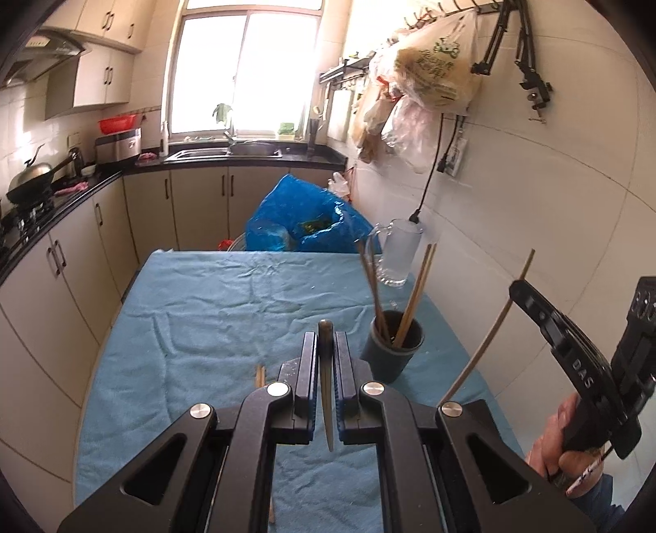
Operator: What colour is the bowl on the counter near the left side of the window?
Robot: The bowl is red.
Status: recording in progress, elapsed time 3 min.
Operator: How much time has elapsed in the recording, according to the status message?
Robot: 3 min
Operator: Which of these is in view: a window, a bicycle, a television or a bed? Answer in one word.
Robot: Window
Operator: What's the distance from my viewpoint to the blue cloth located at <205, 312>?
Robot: Measured from the camera, the blue cloth located at <205, 312> is 0.445 m away.
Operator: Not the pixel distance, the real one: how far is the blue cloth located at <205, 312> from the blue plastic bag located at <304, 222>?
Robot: Taking depth into account, the blue cloth located at <205, 312> and the blue plastic bag located at <304, 222> are 0.573 m apart.
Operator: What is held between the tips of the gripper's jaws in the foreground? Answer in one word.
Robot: Chopstick
